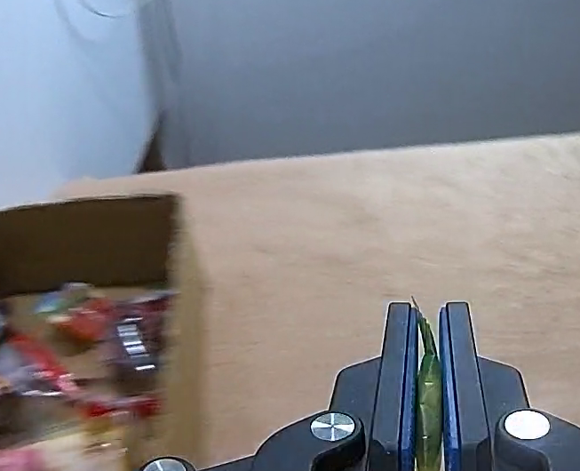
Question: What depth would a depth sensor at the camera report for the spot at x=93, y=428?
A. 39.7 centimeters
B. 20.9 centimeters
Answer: B

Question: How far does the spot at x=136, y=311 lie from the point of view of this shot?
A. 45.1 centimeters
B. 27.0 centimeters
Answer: B

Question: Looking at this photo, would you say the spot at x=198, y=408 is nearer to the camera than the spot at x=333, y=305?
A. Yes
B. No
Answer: A

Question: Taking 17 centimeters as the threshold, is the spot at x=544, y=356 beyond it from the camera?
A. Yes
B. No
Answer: A

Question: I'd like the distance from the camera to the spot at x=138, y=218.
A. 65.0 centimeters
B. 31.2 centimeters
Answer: B

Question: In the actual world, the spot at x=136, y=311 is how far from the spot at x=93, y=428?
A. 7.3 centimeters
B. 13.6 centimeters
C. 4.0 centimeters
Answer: A

